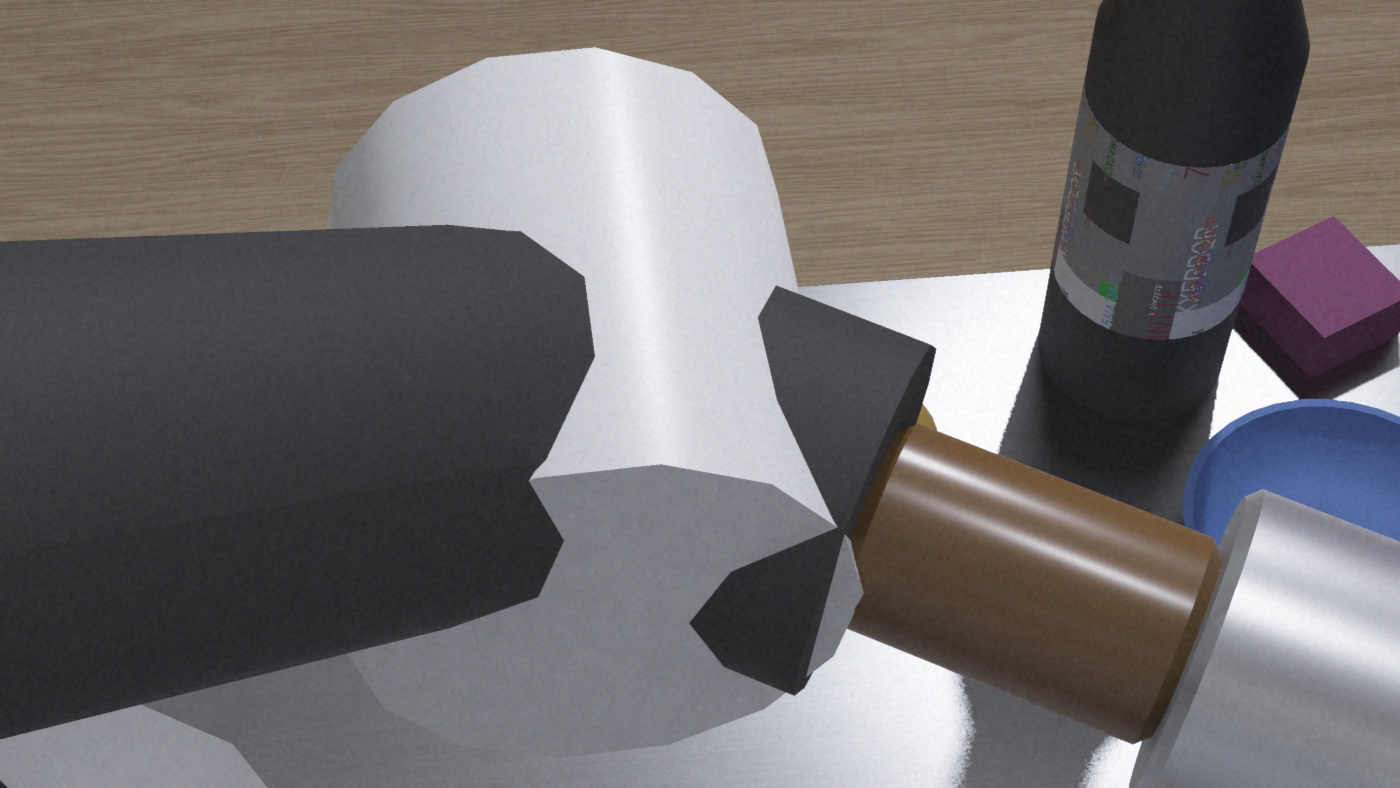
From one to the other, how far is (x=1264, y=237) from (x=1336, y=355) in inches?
40.89

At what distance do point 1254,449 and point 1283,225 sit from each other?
109.2 centimetres

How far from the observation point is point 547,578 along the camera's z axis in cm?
48.8

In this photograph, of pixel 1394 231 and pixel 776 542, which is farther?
pixel 1394 231

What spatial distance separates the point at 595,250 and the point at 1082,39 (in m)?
1.475

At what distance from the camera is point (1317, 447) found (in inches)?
29.26

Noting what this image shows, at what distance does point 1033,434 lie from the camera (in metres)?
0.757

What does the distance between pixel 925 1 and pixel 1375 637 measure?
150.8 cm

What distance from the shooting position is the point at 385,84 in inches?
73.86

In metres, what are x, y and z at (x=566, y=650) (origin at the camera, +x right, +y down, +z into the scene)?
(-0.028, 0.055, 0.510)

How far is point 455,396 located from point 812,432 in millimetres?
84

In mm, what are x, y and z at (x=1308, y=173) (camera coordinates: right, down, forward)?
(464, -168, 1823)

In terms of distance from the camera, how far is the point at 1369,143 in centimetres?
184.3

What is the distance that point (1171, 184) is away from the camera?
67.8 centimetres

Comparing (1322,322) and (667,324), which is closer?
(667,324)

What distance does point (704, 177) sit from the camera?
0.524 metres

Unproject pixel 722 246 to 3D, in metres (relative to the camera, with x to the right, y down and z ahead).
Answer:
(0.005, -0.032, 0.512)

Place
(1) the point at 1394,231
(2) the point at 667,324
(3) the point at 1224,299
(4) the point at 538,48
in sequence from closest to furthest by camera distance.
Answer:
(2) the point at 667,324
(3) the point at 1224,299
(1) the point at 1394,231
(4) the point at 538,48

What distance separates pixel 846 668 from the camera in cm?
70.3

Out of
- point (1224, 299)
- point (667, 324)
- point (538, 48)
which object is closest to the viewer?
point (667, 324)

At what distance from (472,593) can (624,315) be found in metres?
0.065

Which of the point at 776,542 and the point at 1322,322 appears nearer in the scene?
the point at 776,542

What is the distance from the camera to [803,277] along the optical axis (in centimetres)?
175.3
